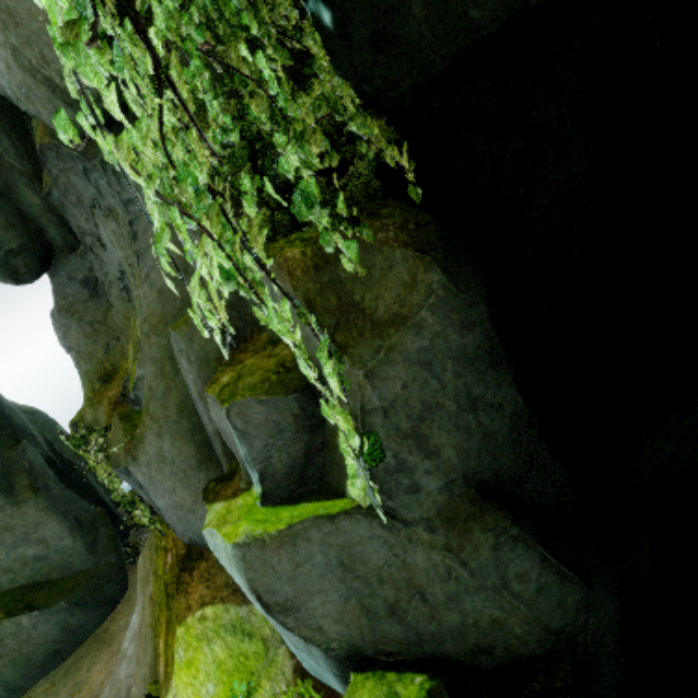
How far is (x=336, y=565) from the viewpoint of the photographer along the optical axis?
518cm

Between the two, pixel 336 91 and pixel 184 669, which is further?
pixel 184 669

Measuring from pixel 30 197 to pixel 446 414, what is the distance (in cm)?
763

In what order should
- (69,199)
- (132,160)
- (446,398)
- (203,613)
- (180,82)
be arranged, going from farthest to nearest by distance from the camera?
(69,199) > (203,613) > (446,398) > (180,82) > (132,160)

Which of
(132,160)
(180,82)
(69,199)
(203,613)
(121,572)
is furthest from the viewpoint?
(121,572)

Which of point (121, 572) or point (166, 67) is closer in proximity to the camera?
point (166, 67)

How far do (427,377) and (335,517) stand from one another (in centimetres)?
150

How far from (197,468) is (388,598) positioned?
11.7ft

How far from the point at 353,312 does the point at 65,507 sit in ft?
39.4

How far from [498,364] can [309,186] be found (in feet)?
6.87

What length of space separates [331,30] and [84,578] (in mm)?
13520

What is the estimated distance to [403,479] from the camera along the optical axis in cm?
498

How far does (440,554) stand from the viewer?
5.03 meters

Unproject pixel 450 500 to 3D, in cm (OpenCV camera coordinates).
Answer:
(89, 134, 506)

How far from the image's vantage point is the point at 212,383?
6.13 meters

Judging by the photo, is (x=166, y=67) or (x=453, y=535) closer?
(x=166, y=67)

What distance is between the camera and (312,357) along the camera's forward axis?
17.4ft

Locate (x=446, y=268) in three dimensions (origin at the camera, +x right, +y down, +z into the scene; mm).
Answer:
(772, -605, 4737)

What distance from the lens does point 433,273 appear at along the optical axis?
4695 millimetres

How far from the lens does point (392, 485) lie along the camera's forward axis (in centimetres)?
497

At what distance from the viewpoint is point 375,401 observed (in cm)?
485

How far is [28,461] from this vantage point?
46.6 ft

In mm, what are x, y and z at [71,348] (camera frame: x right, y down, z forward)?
(-4767, 46, 10435)
